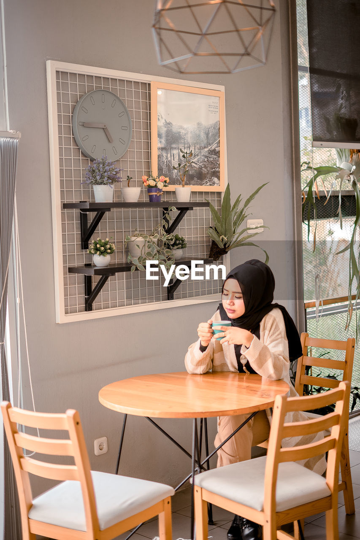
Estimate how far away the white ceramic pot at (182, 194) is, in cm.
304.7
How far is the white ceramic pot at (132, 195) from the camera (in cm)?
279.1
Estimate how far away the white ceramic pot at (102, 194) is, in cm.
265.2
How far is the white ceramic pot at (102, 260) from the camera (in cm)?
266.6
